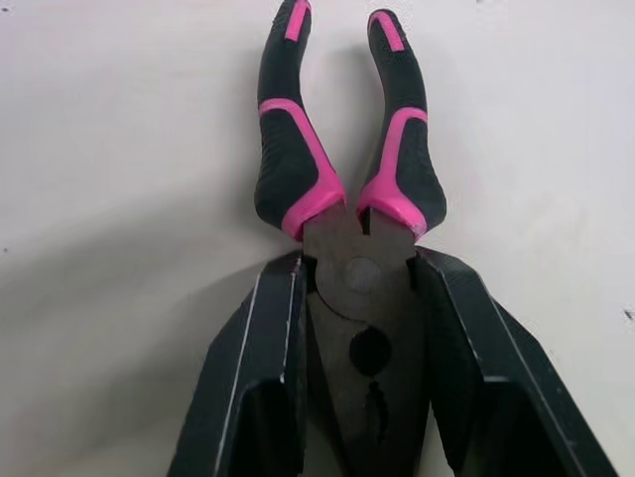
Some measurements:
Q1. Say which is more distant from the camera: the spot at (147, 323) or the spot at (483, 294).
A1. the spot at (147, 323)

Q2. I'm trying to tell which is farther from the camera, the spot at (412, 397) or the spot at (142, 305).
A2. the spot at (142, 305)

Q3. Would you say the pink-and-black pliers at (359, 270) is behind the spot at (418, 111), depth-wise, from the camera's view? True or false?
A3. false

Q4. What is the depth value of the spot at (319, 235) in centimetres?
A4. 9.0 cm

